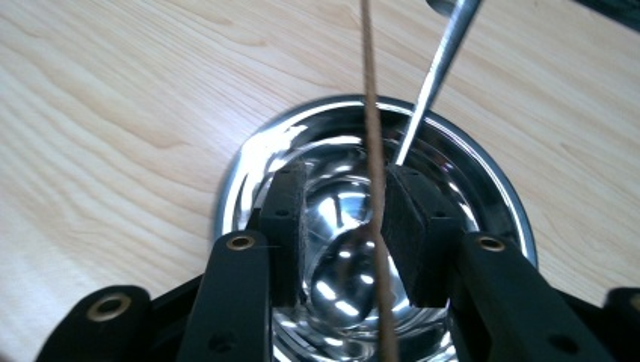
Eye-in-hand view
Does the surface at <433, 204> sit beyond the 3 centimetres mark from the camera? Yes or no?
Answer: yes
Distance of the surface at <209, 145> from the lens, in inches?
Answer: I'd estimate 7.9 inches.
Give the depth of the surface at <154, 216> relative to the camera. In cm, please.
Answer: Close to 17.9 centimetres.
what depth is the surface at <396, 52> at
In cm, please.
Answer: Roughly 25.4 centimetres.
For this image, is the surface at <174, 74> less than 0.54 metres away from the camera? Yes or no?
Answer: yes
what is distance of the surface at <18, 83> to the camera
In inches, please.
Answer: Roughly 8.0 inches.
